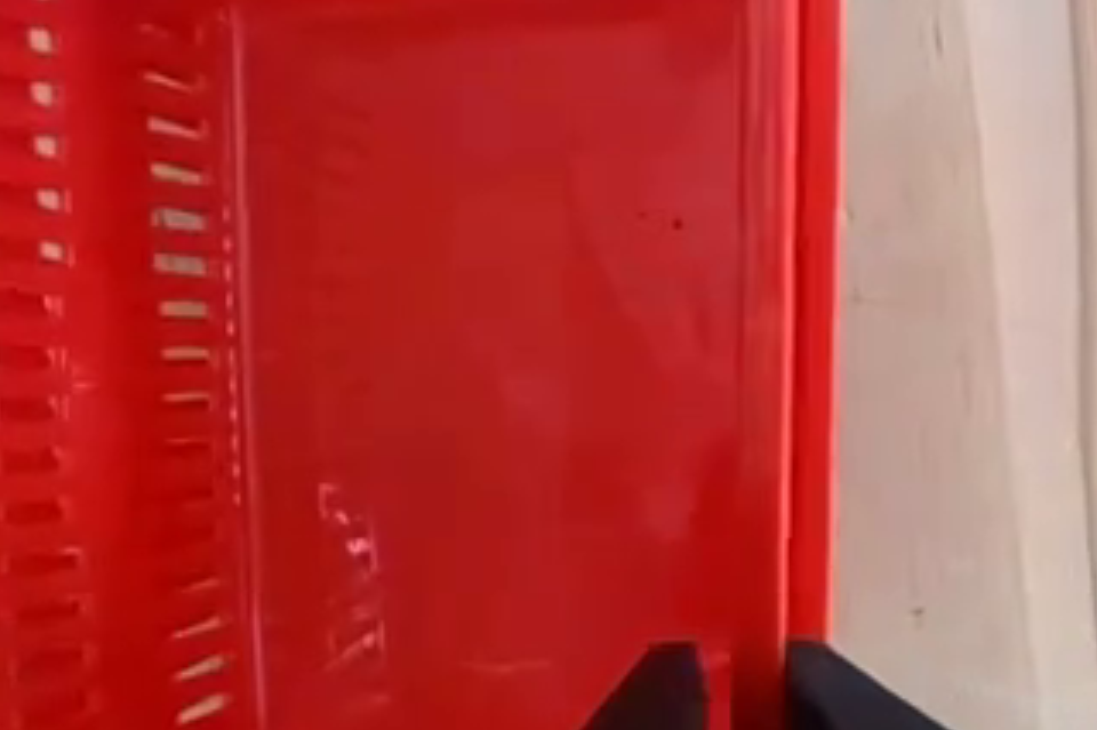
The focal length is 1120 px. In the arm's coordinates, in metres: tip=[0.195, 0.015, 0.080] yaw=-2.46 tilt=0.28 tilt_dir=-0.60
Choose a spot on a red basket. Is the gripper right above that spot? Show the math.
Red basket: at (341, 155)
Going straight down, the gripper lands at: (736, 569)
Error right in the image ≈ -0.068 m
Error up in the image ≈ 0.070 m
Image right, in the arm's axes = (cos(yaw), sin(yaw)) = (cos(-2.46), sin(-2.46)) = (-0.777, -0.630)
Image up, in the arm's axes = (-sin(yaw), cos(yaw)) = (0.630, -0.777)
Move = error right × image right + error up × image up = -0.068 × (-0.777, -0.630) + 0.070 × (0.630, -0.777) = (0.097, -0.012) m
New position = tip + move = (0.195, 0.015) + (0.097, -0.012) = (0.292, 0.003) m
Distance to move = √(0.097² + (-0.012)²) = 0.098 m
Lined up (within 0.02 m)? 0.098 ≥ 0.02, so no
